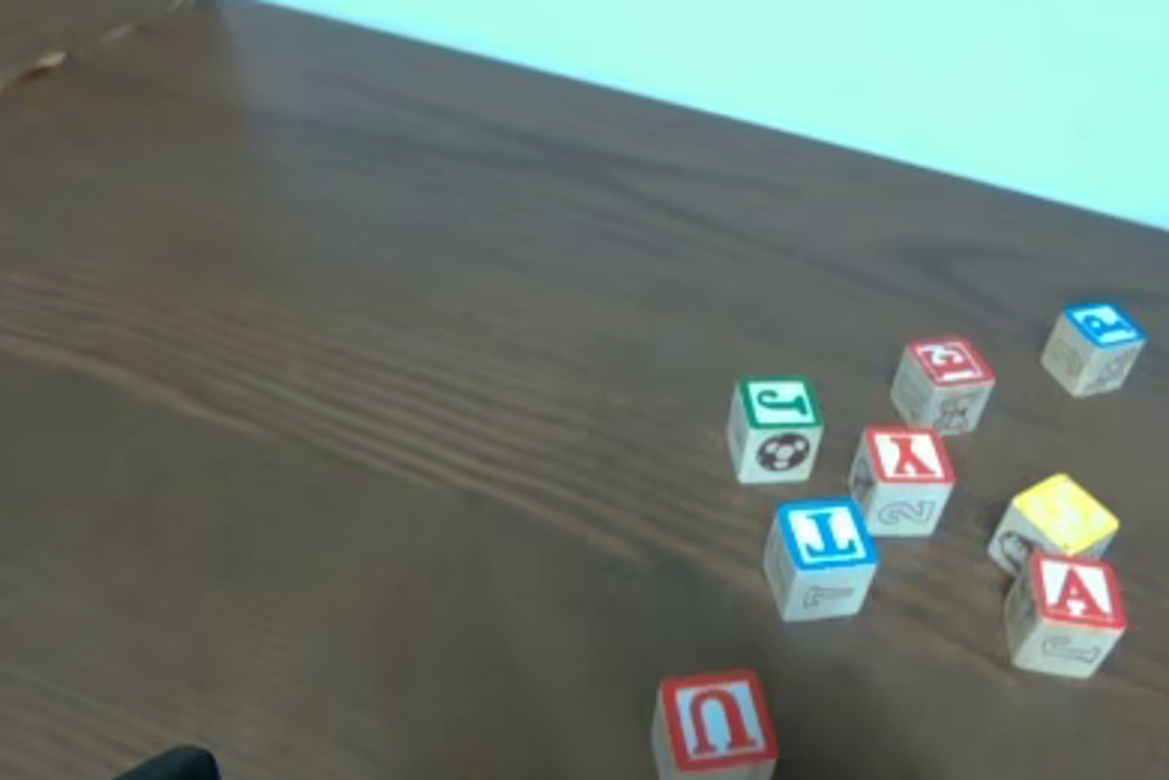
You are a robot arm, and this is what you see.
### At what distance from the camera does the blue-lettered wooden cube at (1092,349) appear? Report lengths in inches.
17.1 inches

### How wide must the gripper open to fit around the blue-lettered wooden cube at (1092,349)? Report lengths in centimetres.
3.9 centimetres

